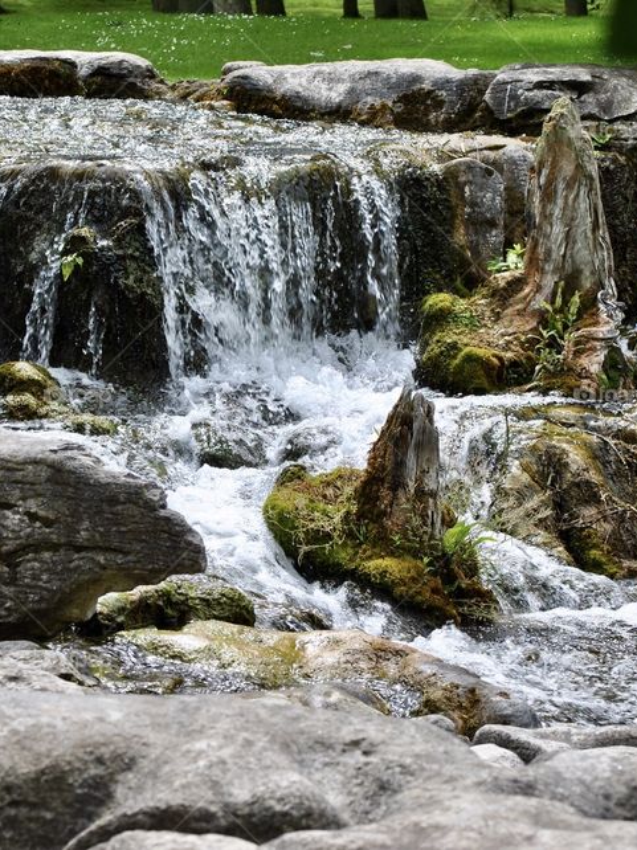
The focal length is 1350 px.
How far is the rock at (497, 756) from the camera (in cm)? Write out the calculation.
Edges: (472, 746), (523, 766)
True size ≈ 22.6 cm
Size in pixels = √((523 − 472)² + (766 − 746)²) = 55 px
Depth = focal length × true size / size in pixels = 1350 × 22.6 / 55 = 554.7 cm
